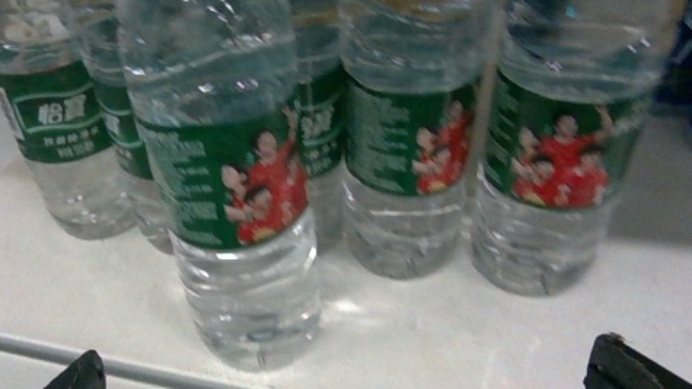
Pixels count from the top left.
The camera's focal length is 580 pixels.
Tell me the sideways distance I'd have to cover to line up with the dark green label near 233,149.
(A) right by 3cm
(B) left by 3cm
B
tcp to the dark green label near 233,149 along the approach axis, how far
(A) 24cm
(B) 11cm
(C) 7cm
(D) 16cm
B
